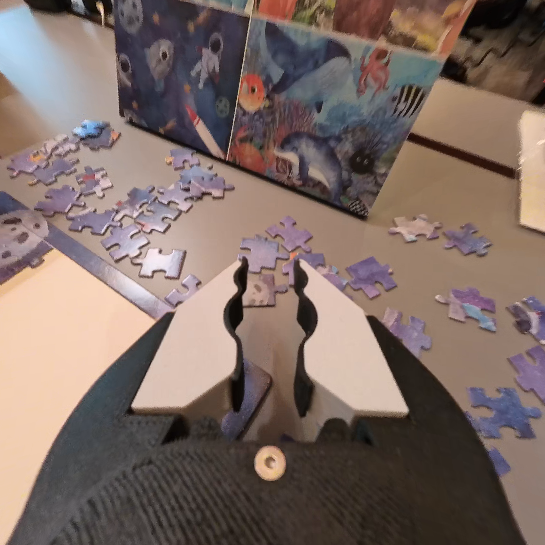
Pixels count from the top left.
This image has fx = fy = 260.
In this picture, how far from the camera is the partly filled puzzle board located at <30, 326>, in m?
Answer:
0.175 m
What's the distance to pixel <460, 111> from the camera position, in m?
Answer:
0.347 m
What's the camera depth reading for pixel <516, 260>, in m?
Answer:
0.218 m
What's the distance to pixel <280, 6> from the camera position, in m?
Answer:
0.207 m
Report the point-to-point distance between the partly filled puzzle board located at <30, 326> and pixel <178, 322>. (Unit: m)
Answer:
0.161 m
